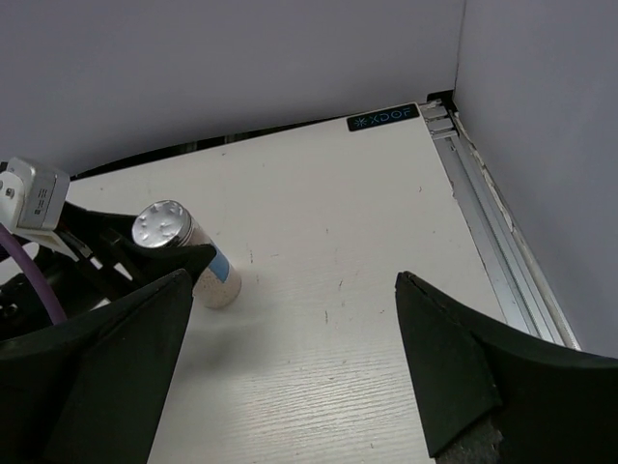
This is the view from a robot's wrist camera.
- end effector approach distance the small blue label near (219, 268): 16.0 centimeters
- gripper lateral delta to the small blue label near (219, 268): Left: 9.6 centimeters
